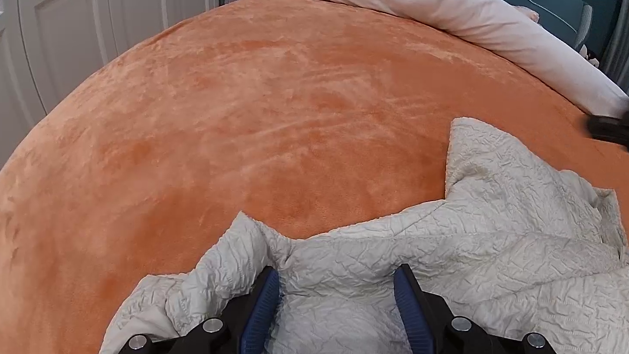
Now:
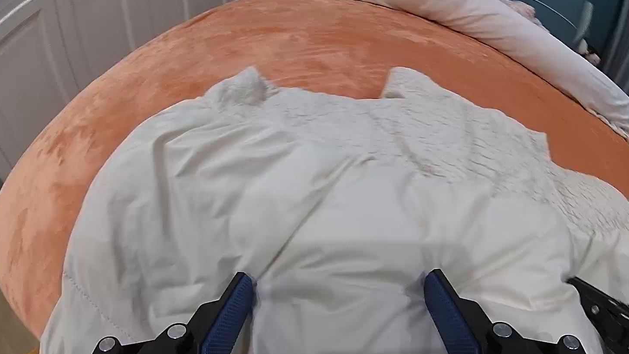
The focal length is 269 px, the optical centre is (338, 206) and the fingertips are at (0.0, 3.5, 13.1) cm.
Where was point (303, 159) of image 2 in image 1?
out of view
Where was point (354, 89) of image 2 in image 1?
[395, 144]
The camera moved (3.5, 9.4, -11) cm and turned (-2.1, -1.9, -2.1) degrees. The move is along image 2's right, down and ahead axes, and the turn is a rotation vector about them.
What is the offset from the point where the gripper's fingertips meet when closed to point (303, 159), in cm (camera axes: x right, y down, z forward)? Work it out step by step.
Same point in image 1: out of view, so can't triangulate
Depth ≈ 13.7 cm
Right of the camera = (x - centre x) · depth / focal length = (303 - 338) · 13.7 / 269 = -1.8 cm
Down from the camera = (y - centre y) · depth / focal length = (159 - 206) · 13.7 / 269 = -2.4 cm
Offset = (right, down, depth) - fingertips = (-1.8, -2.4, 13.7) - (0.0, 3.5, 13.1) = (-1.8, -5.9, 0.6) cm
Between the fingers? no
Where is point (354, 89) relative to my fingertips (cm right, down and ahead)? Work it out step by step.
Same point in image 1: (395, 144)
Lens distortion: small
Corrected for the turn = (395, 144) rotated by (2.1, 1.9, 2.1) degrees = (407, 135)
Parallax in x = 407 - 354 = 53 px
Pixels from centre = 407 - 338 = 69 px
Depth = (focal length · move right - pixels from centre · move ahead) / parallax = (269 · 3.5 - 69 · (-11)) / 53 = (941.5 - (-759)) / 53 = 1700.5 / 53 = 32.1 cm
Right of the camera ≈ 2.1 cm
Down from the camera ≈ -15.0 cm
Offset = (right, down, depth) - fingertips = (2.1, -15.0, 32.1) - (0.0, 3.5, 13.1) = (2.1, -18.5, 19.0) cm
Between the fingers? no
